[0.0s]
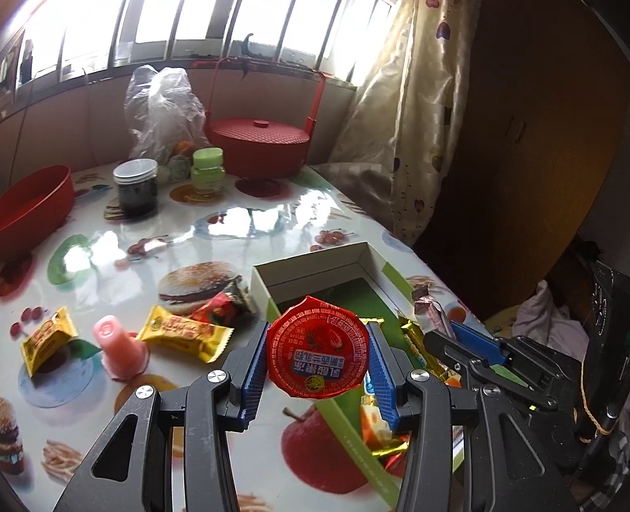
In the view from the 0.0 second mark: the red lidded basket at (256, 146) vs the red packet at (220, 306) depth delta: 0.200 m
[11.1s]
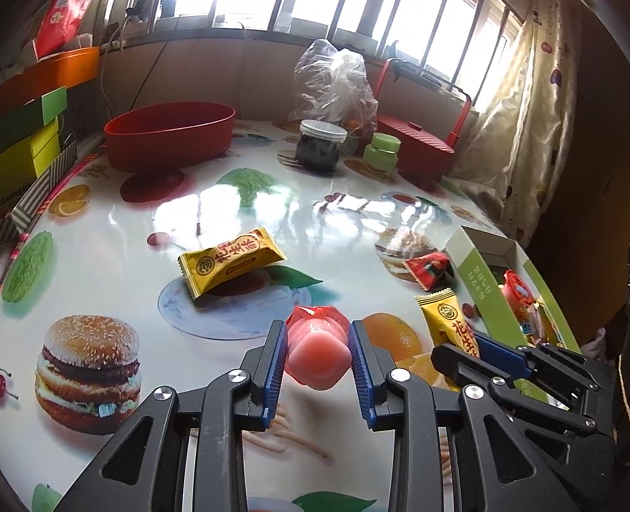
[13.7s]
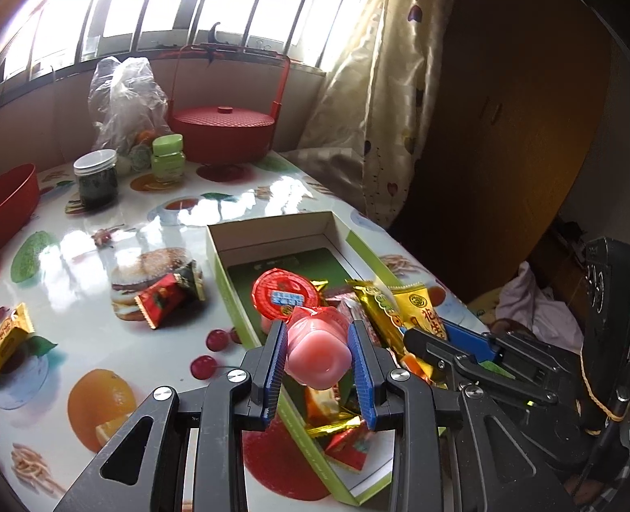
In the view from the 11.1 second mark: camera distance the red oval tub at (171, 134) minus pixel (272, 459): 0.139 m
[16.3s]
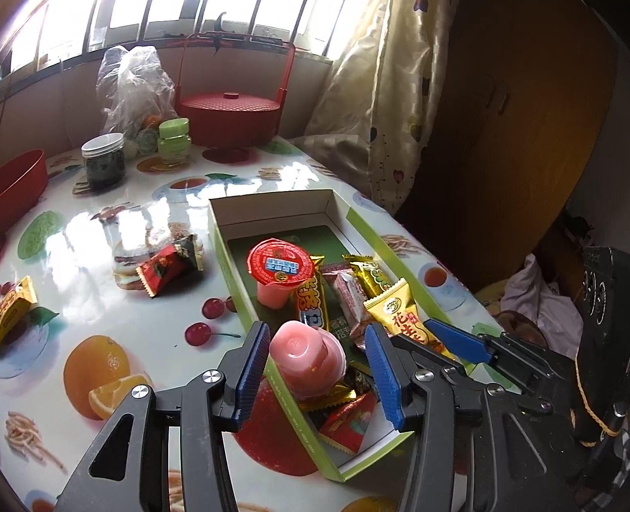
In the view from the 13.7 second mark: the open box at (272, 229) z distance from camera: 0.257 m
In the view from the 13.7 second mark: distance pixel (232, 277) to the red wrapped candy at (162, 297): 0.069 m
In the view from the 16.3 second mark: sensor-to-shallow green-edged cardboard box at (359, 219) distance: 0.262 m
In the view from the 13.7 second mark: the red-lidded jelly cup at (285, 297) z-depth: 0.169 m
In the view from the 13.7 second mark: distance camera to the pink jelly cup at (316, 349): 0.102 m
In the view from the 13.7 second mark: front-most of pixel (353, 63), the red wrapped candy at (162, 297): The red wrapped candy at (162, 297)
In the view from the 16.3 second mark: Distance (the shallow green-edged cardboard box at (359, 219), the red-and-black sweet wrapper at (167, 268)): 0.194 m
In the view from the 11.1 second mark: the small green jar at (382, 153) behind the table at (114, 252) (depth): 0.220 m
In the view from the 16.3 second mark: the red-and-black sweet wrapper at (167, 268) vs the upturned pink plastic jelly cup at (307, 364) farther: The red-and-black sweet wrapper
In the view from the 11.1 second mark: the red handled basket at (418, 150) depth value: 0.431 m
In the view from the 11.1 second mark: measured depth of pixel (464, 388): 0.065 m
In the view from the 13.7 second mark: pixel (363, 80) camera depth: 0.626 m
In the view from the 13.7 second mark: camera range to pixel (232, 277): 0.221 m
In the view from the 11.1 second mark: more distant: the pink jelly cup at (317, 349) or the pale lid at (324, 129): The pale lid
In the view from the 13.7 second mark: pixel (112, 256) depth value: 0.195 m
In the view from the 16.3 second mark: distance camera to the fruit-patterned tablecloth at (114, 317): 0.145 m
